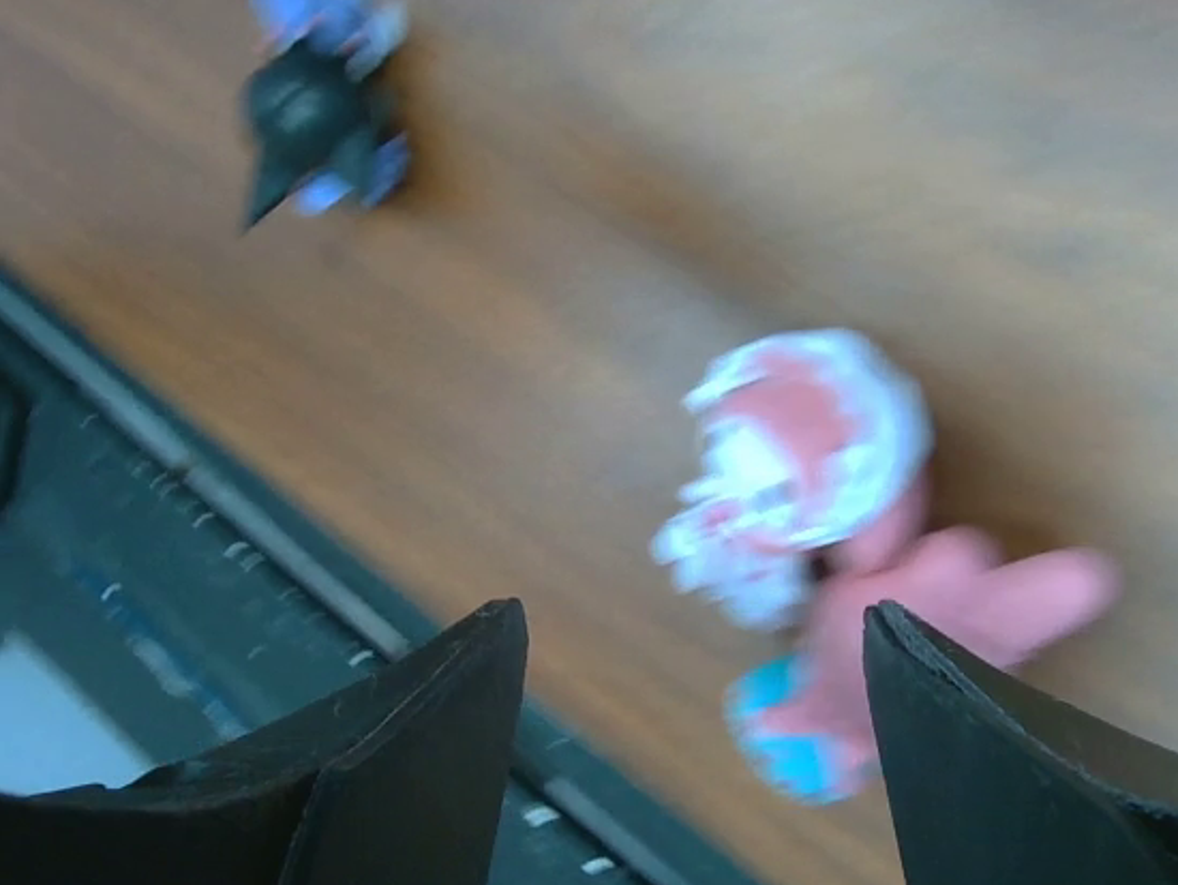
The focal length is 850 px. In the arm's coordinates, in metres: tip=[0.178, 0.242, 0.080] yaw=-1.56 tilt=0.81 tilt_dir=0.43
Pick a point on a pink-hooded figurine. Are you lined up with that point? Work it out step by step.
Pink-hooded figurine: at (817, 431)
Going straight down, the gripper lands at: (760, 572)
Error right in the picture ≈ 0.013 m
Error up in the picture ≈ 0.032 m
Picture right, in the arm's axes = (cos(yaw), sin(yaw)) = (cos(-1.56), sin(-1.56)) = (0.011, -1.000)
Picture up, in the arm's axes = (-sin(yaw), cos(yaw)) = (1.000, 0.011)
Move = error right × picture right + error up × picture up = 0.013 × (0.011, -1.000) + 0.032 × (1.000, 0.011) = (0.032, -0.013) m
Goal = tip + move = (0.178, 0.242) + (0.032, -0.013) = (0.210, 0.229) m
Length of the move = √(0.032² + (-0.013)²) = 0.035 m
Lined up (within 0.02 m)? 0.035 ≥ 0.02, so no
